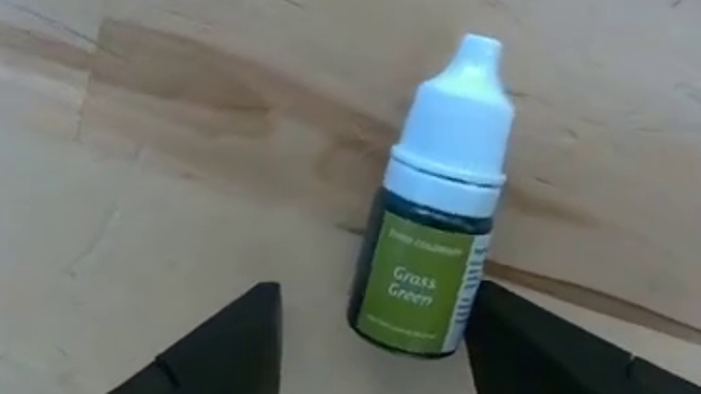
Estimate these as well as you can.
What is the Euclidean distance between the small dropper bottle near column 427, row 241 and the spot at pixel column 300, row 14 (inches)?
1.6 inches.

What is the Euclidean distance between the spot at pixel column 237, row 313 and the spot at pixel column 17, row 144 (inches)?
2.1 inches.

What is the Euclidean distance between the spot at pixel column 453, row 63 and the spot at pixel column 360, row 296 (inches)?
1.5 inches.

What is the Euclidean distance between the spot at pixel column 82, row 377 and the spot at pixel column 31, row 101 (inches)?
2.1 inches.

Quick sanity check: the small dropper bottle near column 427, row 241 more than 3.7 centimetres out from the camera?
Yes.

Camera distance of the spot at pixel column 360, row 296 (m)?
0.094 metres.

